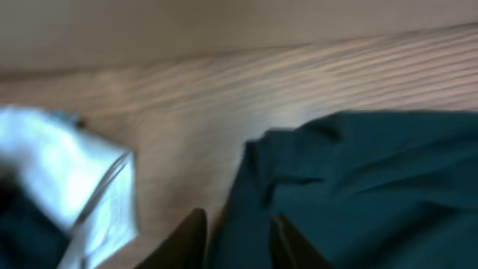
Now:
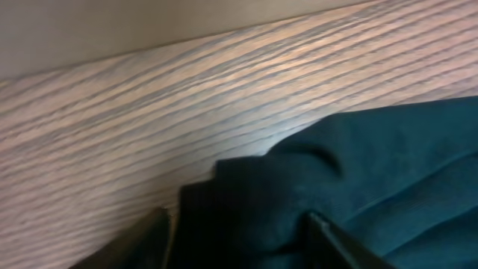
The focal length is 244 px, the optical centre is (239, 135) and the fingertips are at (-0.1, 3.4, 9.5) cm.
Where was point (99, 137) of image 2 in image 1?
[199, 106]
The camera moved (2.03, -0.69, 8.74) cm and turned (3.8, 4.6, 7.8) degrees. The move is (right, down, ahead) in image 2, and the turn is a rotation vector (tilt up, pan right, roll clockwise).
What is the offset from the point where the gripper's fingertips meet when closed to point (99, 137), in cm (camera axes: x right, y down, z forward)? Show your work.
Match in image 1: (199, 106)
Lens distortion: small
With the camera's turn undone = (199, 106) rotated by (-3.8, -4.6, -7.8) degrees = (176, 129)
Shift in x = 176 − 99 = 77 px
Pixels from centre = 176 − 239 = -63 px
Depth = (focal length × move right − pixels from centre × move ahead) ÷ shift = (244 × 2.03 − (-63) × 8.74) ÷ 77 = (495.32 − (-550.62)) ÷ 77 = 1045.94 ÷ 77 = 13.6 cm
Right of the camera = (x − centre x) × depth ÷ focal length = (99 − 239) × 13.6 ÷ 244 = -7.8 cm
Down from the camera = (y − centre y) × depth ÷ focal length = (137 − 135) × 13.6 ÷ 244 = 0.1 cm
Offset = (right, down, depth) − fingertips = (-7.8, 0.1, 13.6) − (-0.1, 3.4, 9.5) = (-7.7, -3.3, 4.1) cm
If I closed now, would that point be between the fingertips? no
